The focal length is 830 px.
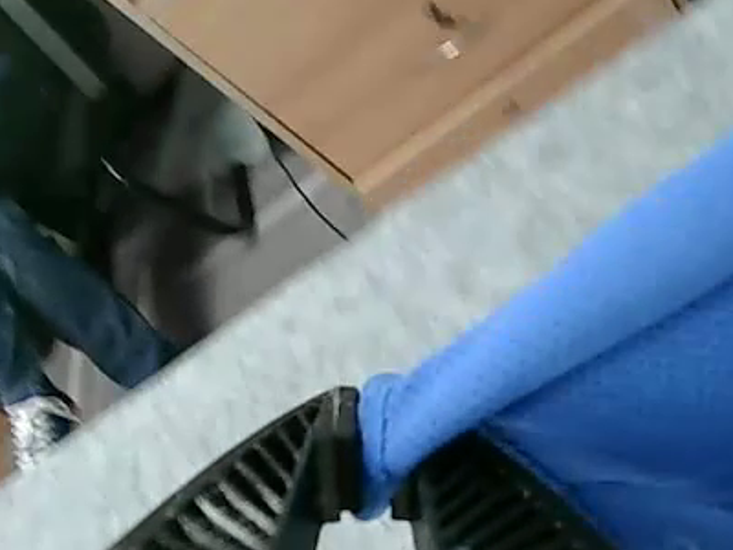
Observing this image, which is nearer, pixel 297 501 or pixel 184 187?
pixel 297 501

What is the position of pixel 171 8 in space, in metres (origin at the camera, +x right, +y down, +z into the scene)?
(-0.248, -0.339, 1.074)

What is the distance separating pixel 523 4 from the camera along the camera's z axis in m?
1.14

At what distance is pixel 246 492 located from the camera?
0.10 metres

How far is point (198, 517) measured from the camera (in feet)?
0.33

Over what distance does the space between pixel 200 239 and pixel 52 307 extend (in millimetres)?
418

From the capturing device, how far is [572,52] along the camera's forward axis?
1184 mm

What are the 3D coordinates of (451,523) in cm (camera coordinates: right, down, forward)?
(1.0, 3.0, 10.0)

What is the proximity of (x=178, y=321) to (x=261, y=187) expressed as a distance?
33.7 cm

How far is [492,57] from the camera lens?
1.21 meters

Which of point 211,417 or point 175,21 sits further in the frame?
point 175,21

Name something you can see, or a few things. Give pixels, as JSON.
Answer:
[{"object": "blue shirt", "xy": [715, 362]}]

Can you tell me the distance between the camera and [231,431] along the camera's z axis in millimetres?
376

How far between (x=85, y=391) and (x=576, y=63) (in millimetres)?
1200

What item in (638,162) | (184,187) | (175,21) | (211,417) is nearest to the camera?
(638,162)

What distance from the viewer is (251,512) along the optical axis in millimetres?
102

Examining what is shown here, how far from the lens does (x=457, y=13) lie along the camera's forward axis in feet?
3.75

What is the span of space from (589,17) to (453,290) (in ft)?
3.16
